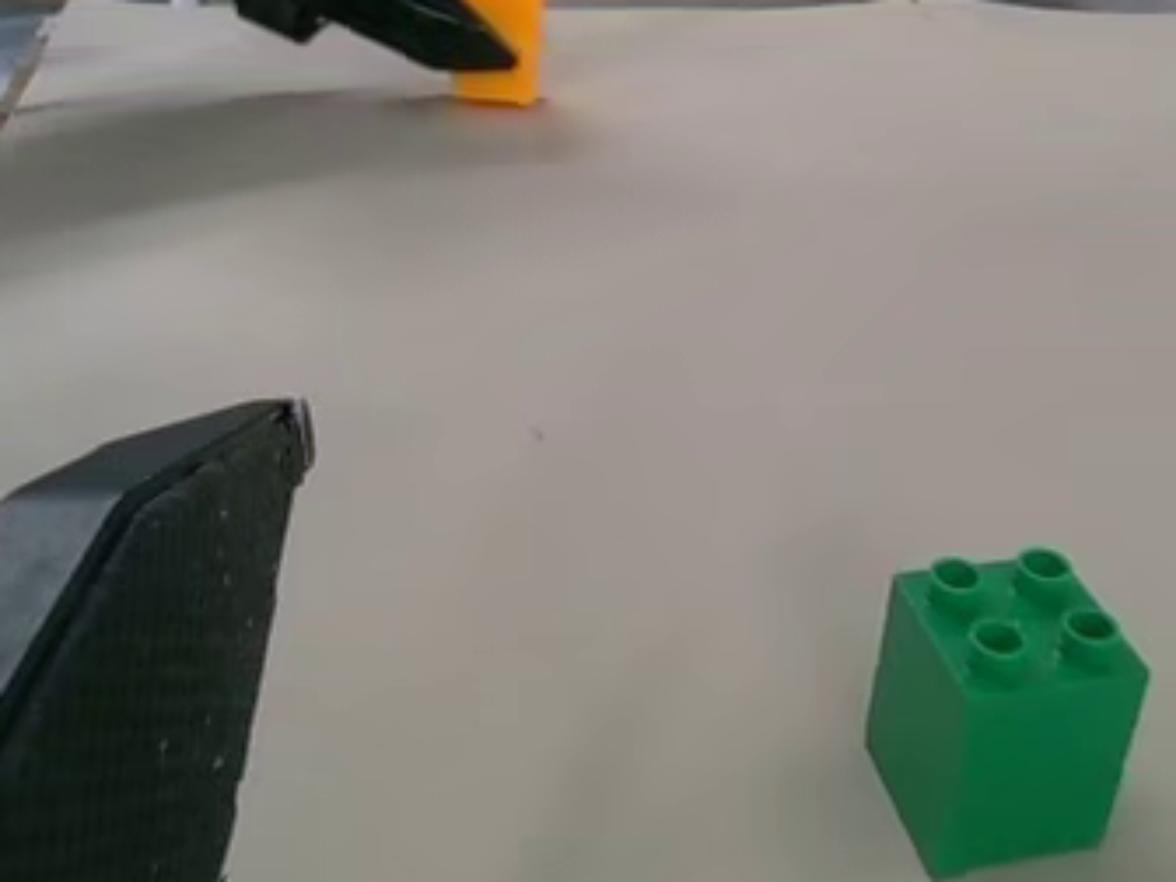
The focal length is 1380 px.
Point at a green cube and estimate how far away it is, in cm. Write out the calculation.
Location: (1009, 684)
Edge pixels: (990, 566), (1025, 854)
Size in pixels = √((1025 - 990)² + (854 - 566)²) = 290 px
Physical size ≈ 4.6 cm
Depth = focal length · physical size / size in pixels = 1380 · 4.6 / 290 = 21.9 cm
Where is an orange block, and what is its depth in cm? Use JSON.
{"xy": [512, 1], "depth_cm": 50.3}
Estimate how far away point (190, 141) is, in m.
0.467
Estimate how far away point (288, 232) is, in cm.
41.2
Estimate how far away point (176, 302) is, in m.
0.371
